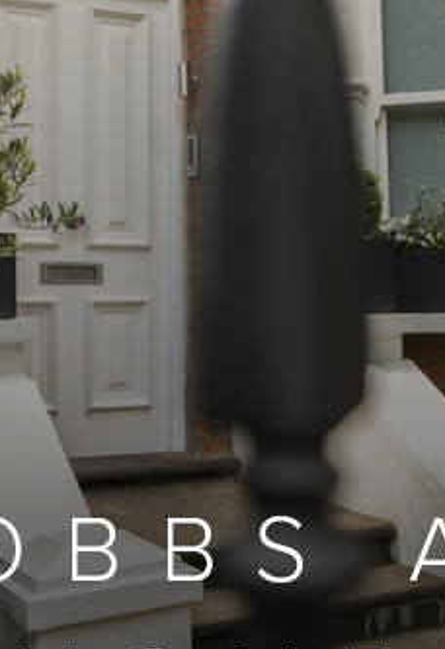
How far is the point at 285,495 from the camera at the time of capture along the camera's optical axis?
2.06ft

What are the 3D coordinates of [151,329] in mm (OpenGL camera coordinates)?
(-383, -19, -6303)

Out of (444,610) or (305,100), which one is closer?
(305,100)

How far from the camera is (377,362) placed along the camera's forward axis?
6029 millimetres

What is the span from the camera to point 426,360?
6.92 m

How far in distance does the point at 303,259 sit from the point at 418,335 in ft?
20.9

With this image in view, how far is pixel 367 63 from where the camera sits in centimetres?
706

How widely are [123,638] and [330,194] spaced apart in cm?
324

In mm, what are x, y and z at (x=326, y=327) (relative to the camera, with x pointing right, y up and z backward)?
(54, -1, -608)

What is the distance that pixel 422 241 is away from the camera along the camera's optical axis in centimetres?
671

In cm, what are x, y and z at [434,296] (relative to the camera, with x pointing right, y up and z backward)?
(119, 17, -660)

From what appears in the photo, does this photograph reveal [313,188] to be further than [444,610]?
No

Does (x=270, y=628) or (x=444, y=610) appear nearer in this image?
(x=270, y=628)

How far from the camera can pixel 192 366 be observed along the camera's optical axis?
6159 millimetres

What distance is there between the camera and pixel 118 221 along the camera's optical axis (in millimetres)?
6174

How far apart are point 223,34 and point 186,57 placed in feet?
18.9

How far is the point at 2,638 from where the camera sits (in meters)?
3.73

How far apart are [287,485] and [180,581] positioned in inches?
126

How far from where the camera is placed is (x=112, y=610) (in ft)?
11.9

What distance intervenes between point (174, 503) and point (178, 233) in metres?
1.55

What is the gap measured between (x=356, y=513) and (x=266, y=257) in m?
5.21
